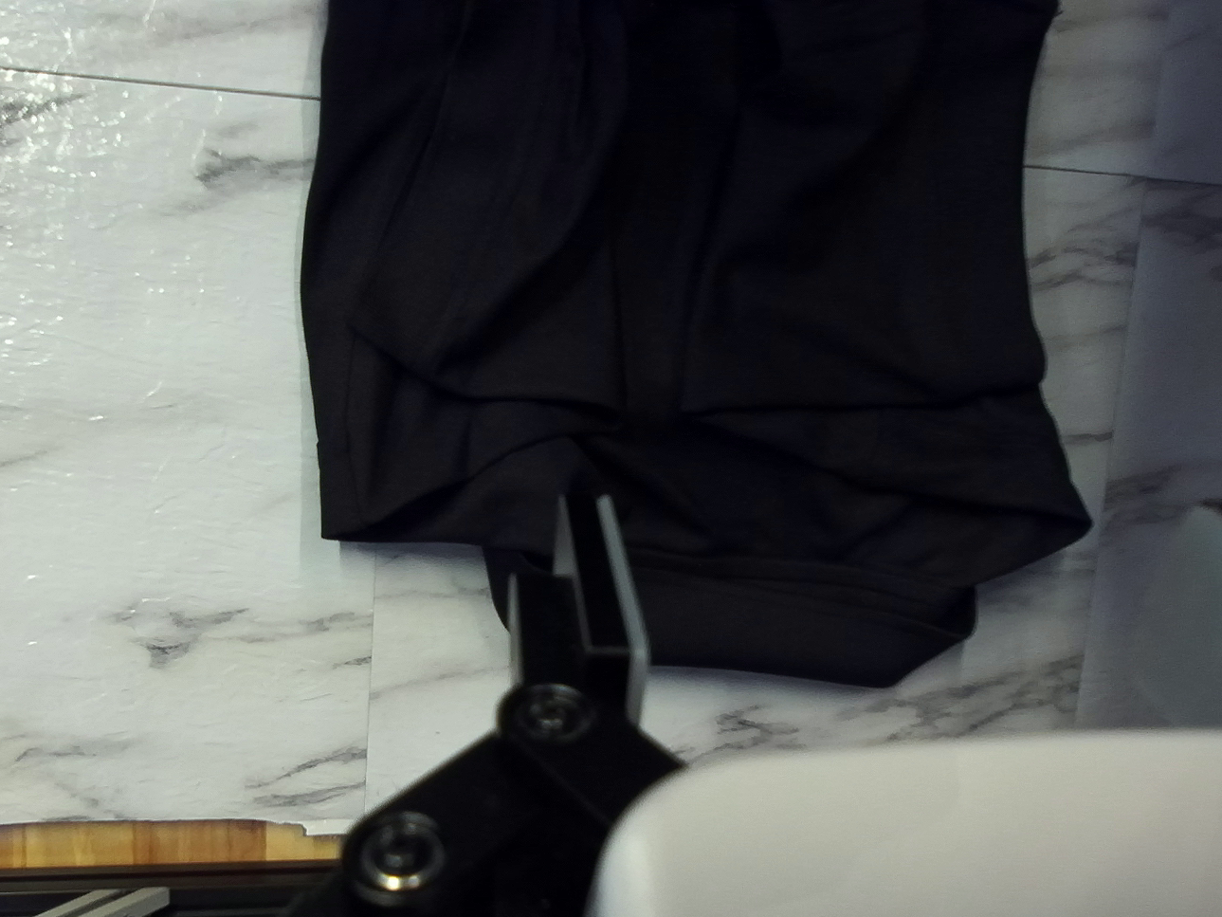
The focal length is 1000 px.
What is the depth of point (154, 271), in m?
0.358
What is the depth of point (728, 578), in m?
0.384
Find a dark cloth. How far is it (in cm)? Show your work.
Location: (667, 300)
Edge pixels: (307, 342), (1040, 342)
Apparent size = 1040 − 307 = 733 px
Real size ≈ 27.7 cm
Distance from the camera = focal length × real size ÷ apparent size = 1000 × 27.7 ÷ 733 = 37.8 cm
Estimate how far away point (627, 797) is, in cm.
9.3
